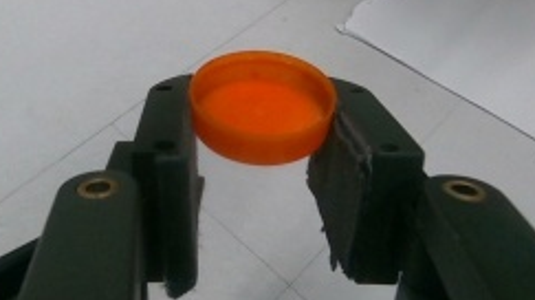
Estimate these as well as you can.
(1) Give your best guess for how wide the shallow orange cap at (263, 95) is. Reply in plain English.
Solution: Just about 31 millimeters.
